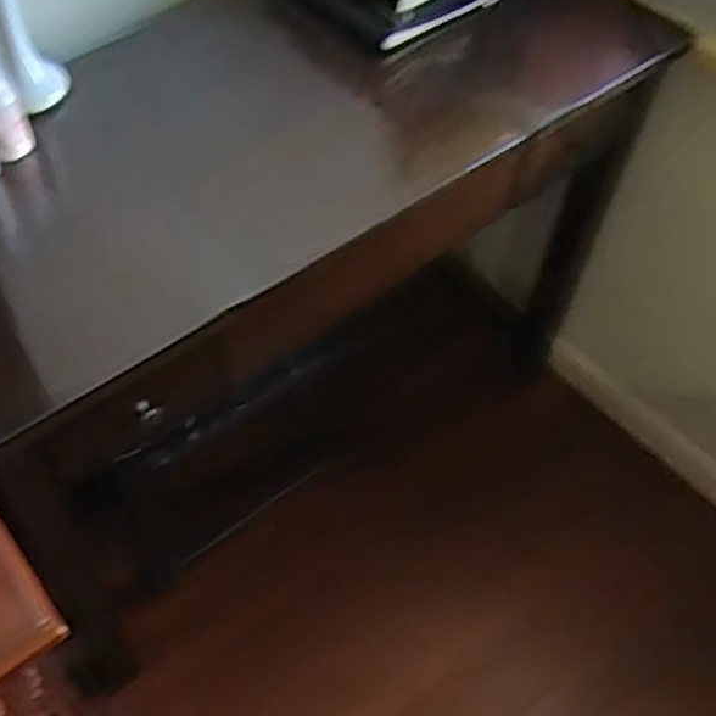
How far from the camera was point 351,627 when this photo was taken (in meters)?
1.38

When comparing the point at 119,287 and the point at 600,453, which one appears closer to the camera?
the point at 119,287

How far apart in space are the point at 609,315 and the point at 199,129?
0.87 metres

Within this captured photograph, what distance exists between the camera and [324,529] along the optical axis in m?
1.46

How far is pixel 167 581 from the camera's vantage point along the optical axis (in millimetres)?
1375

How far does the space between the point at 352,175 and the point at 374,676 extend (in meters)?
0.80

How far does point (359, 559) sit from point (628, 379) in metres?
0.63

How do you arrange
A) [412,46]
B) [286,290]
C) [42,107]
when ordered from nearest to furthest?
[286,290]
[42,107]
[412,46]

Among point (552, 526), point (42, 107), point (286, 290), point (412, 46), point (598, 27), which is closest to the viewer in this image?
point (286, 290)

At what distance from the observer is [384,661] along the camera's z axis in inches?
53.12

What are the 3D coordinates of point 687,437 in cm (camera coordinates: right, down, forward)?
(61.0, 15.0, 164.8)

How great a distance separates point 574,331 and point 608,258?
0.15 m

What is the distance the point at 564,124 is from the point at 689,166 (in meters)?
0.52

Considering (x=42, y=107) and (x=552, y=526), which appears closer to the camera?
(x=42, y=107)

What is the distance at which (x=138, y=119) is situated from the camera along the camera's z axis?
1078mm

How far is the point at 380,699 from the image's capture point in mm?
1311

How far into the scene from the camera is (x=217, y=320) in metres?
0.80

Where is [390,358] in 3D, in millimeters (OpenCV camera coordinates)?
(56, 1, 1544)

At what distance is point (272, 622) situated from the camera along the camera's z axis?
136.7 cm

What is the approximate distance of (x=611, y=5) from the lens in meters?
1.29

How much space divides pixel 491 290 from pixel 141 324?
66.2 centimetres

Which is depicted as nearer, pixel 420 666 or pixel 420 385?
pixel 420 666

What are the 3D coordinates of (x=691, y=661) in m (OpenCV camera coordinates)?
(0.541, 0.497, 1.438)
